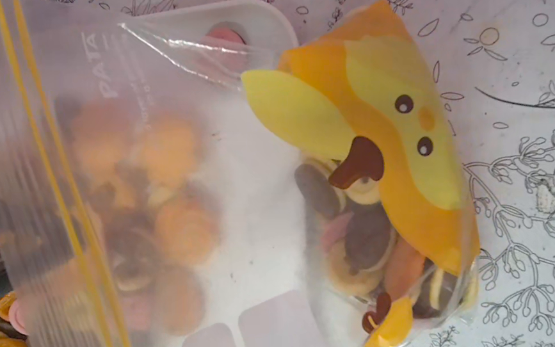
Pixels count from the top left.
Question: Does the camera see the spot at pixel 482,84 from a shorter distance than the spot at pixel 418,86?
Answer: No.

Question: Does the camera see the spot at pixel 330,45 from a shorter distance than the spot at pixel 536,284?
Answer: Yes.

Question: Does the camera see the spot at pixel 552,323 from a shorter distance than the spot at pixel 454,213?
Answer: No.

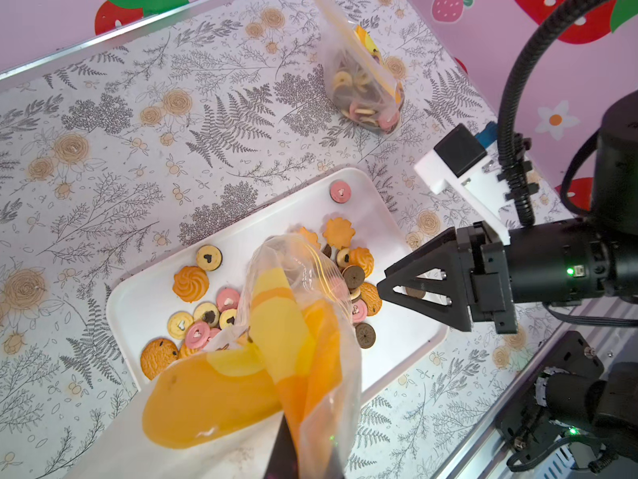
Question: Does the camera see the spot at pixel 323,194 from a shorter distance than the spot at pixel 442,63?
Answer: Yes.

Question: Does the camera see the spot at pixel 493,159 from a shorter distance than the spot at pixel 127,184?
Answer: Yes.

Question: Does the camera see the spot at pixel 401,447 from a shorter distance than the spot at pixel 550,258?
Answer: No.

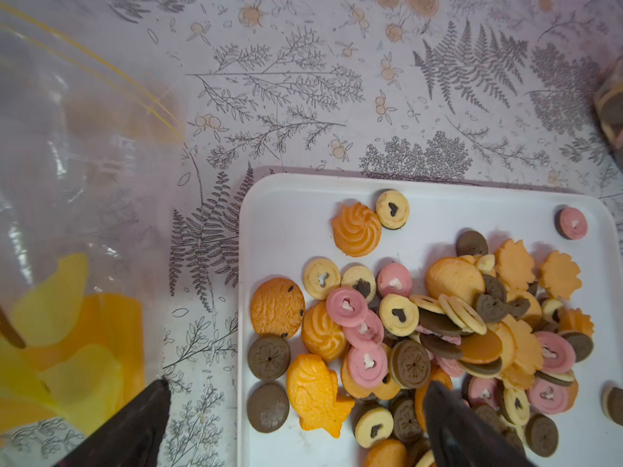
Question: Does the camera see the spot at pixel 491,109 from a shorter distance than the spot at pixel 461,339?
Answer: No.

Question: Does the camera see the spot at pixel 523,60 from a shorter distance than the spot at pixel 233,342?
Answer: No.

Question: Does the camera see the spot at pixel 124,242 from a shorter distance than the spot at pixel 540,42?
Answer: Yes.

